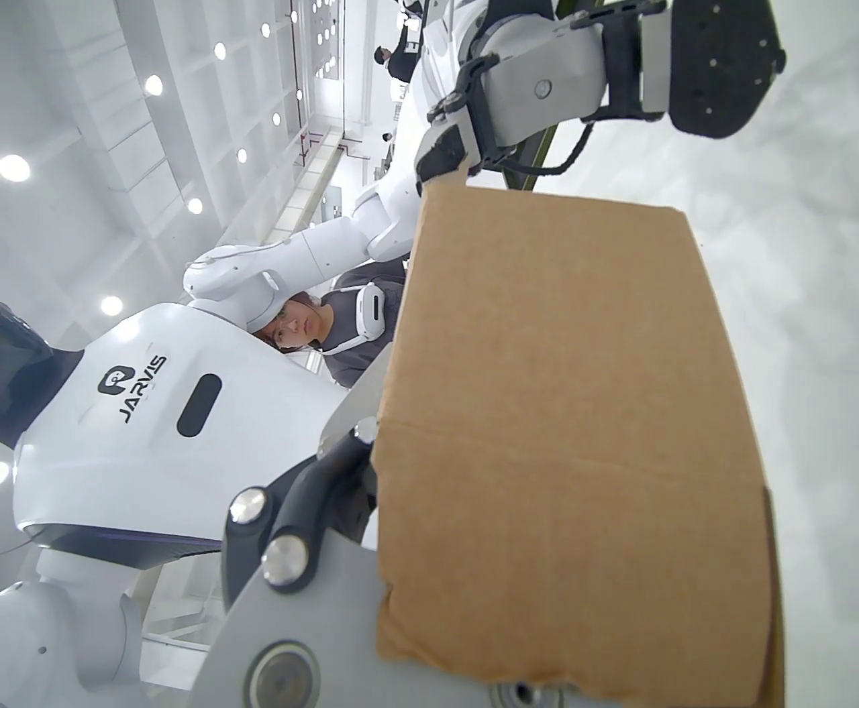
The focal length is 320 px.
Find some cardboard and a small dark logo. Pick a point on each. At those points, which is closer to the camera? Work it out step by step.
Cardboard: pixel (577, 517), depth ≈ 5.2 cm
Small dark logo: pixel (117, 375), depth ≈ 29.9 cm
Comparison: 5.2 < 29.9
Closer to the camera: cardboard
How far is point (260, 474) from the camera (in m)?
0.34
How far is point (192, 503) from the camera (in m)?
0.30
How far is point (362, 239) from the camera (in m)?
0.49
